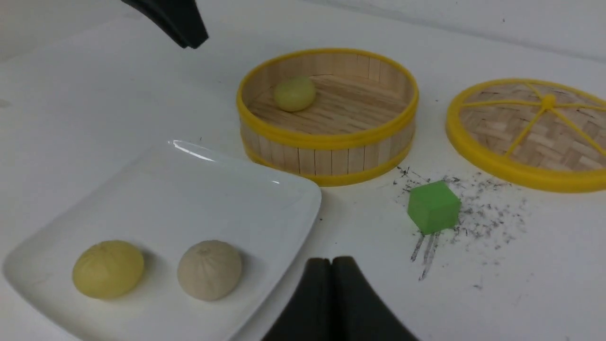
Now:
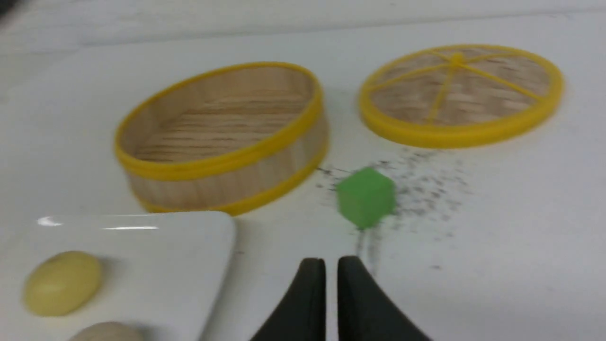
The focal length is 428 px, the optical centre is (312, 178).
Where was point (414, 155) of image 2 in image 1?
[485, 181]
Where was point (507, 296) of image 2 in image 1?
[527, 324]
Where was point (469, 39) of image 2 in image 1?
[569, 79]
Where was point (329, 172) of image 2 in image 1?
[406, 173]
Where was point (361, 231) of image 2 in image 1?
[423, 235]
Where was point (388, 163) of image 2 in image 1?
[460, 181]
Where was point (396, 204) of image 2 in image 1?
[458, 222]
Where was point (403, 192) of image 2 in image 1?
[466, 212]
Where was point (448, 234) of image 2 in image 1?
[494, 259]
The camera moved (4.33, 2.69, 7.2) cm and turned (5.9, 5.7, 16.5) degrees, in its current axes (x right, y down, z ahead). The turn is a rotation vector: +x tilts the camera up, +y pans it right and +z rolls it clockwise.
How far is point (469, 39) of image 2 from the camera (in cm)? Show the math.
In image 1: (569, 79)
Lens distortion: small
Without the rotation = (569, 79) rotated by (-5.9, -5.7, -16.5) degrees = (480, 70)
Disparity in y = 70 - 39 = 31 px
Pixels from centre = 70 - 178 = -108 px
Depth = (focal length * move down - pixels from centre * move ahead) / disparity = (428 * 2.69 - (-108) * 7.2) / 31 = (1151.32 - (-777.6)) / 31 = 1928.92 / 31 = 62.2 cm
